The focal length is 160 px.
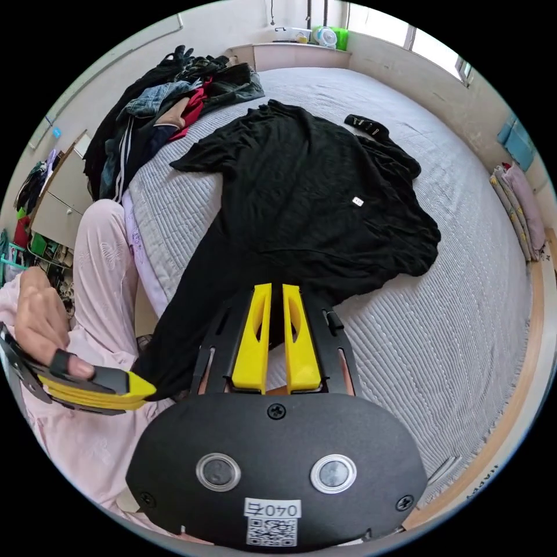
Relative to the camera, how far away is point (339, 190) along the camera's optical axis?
0.254 metres

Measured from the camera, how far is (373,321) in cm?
22.3

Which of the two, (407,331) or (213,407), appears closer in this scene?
(213,407)

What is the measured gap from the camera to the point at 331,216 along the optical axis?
0.244 m

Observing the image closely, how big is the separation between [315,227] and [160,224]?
0.303 metres

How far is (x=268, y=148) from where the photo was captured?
0.275 metres

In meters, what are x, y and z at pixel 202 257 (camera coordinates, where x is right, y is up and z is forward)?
(-0.126, 0.043, 0.245)

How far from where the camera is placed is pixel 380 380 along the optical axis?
205 millimetres

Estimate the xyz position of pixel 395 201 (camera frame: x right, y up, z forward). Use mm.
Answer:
(230, 164, 248)

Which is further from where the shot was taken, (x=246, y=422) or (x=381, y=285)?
(x=381, y=285)

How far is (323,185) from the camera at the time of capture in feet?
0.841

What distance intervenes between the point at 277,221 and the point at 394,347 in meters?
0.279

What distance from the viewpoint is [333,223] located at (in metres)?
0.242

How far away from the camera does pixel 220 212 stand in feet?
0.826

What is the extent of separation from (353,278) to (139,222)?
453mm

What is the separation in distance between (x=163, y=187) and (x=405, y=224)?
0.527 m

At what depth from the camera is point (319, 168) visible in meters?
0.264

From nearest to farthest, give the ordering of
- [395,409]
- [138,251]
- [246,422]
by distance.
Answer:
[246,422]
[395,409]
[138,251]

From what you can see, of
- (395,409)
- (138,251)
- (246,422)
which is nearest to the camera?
(246,422)

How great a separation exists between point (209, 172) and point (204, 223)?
13.1 centimetres

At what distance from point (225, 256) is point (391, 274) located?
26.8cm

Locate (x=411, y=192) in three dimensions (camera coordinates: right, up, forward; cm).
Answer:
(28.4, 19.7, 24.6)

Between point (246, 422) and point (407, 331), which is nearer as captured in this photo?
point (246, 422)
